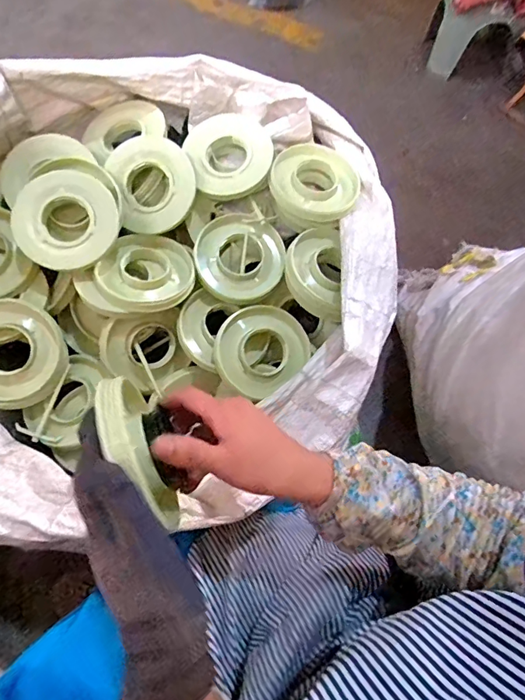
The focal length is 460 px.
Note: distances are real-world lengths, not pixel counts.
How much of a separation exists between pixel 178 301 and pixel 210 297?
0.155ft

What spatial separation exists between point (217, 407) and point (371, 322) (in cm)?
28.8

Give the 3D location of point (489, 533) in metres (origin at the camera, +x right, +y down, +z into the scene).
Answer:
(0.181, 0.146, 0.365)

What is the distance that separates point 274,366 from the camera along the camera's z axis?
66.2 cm

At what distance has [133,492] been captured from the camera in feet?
0.97

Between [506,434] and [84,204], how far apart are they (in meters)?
0.61

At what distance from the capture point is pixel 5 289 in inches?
24.68

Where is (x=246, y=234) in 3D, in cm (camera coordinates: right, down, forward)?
(-2.3, -16.7, 66.1)

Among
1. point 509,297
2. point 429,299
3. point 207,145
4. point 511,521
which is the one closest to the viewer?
point 511,521

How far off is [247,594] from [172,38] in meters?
1.81

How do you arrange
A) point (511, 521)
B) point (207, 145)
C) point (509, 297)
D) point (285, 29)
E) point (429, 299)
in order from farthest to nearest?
point (285, 29)
point (429, 299)
point (509, 297)
point (207, 145)
point (511, 521)

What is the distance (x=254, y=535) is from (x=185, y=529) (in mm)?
85

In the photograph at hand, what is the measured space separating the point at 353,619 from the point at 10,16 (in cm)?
245.9

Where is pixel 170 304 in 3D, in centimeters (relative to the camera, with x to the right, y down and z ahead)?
(-12.6, -6.3, 63.2)

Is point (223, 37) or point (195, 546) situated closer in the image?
point (195, 546)

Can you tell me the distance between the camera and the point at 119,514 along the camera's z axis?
289mm

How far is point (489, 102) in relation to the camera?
5.904 feet

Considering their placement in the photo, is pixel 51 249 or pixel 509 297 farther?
pixel 509 297

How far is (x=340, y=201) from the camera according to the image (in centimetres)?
70.1

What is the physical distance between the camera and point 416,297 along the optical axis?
1127mm

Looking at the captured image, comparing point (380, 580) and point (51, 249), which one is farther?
point (51, 249)

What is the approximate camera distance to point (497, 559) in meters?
0.36

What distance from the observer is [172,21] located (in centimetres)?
162.4
